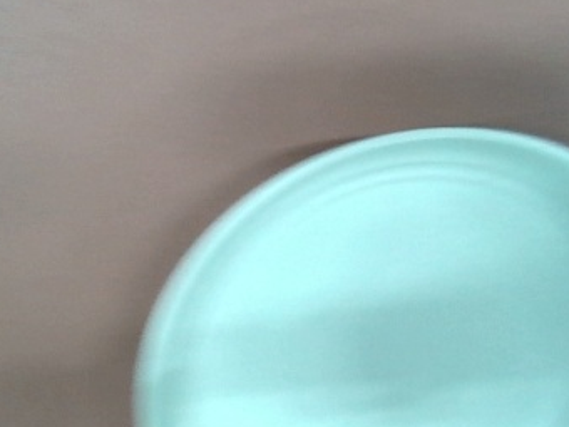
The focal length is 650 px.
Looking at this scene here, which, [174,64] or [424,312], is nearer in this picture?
[174,64]

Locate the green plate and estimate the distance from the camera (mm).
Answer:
(432, 349), 239 mm

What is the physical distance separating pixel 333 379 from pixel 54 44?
0.152 m

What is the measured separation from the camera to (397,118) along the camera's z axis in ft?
0.722

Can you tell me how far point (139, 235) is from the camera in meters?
0.230

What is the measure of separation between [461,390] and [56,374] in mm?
155

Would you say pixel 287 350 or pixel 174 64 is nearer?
pixel 174 64

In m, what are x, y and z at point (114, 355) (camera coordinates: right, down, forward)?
(-0.064, 0.054, 0.243)

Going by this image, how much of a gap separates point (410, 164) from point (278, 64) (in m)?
0.054

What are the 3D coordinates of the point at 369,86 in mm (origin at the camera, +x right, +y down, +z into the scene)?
(28, -42, 217)

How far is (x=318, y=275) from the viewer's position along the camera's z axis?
22.9cm

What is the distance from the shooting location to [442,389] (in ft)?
0.800

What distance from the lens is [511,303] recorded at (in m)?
0.234

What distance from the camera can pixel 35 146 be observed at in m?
0.221

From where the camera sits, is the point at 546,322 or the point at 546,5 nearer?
the point at 546,5

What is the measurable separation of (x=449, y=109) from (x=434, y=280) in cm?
6.0

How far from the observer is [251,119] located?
219 millimetres

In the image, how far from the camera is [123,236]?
0.754ft
